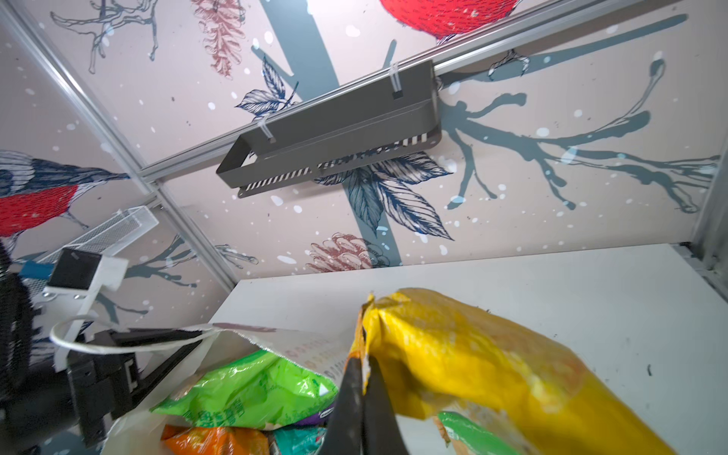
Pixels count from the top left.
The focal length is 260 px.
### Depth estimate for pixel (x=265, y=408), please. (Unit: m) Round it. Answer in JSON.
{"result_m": 0.31}

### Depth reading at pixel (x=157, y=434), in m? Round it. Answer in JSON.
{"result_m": 0.28}

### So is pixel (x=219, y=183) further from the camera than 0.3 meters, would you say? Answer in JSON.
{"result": true}

